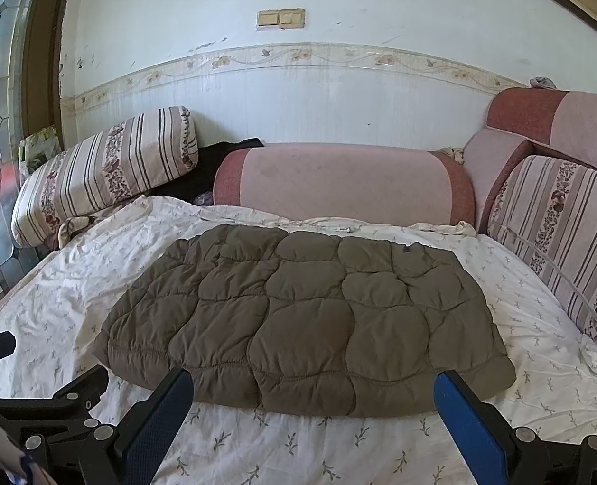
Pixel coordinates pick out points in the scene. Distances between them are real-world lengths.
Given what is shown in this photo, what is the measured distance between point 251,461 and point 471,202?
905mm

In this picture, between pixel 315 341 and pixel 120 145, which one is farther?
pixel 120 145

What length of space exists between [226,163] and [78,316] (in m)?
0.644

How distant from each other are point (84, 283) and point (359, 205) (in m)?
0.754

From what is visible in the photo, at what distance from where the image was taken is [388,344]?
0.291m

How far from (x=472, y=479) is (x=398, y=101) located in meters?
1.115

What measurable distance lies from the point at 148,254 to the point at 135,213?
0.261 m

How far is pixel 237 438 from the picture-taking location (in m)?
0.259

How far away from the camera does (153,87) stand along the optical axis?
3.261 feet

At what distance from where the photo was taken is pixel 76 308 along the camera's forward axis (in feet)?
1.483

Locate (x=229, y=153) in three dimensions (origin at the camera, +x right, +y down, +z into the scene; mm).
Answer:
(-239, -312, 964)

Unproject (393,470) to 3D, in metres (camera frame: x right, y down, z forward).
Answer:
(0.096, 0.229, 0.218)

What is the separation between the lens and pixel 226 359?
0.907 feet

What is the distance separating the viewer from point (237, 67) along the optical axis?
3.140 ft

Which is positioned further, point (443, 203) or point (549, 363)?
point (443, 203)

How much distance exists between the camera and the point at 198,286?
38.5 centimetres

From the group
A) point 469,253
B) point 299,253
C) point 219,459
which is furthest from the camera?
point 469,253

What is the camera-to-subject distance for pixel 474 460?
0.201 feet

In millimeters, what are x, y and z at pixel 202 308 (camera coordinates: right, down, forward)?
(-120, 79, 340)

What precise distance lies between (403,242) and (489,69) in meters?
0.881

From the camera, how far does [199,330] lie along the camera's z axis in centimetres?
30.6

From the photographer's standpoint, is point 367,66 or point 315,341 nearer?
point 315,341

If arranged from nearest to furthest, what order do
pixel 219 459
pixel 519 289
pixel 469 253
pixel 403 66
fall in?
pixel 219 459 < pixel 519 289 < pixel 469 253 < pixel 403 66
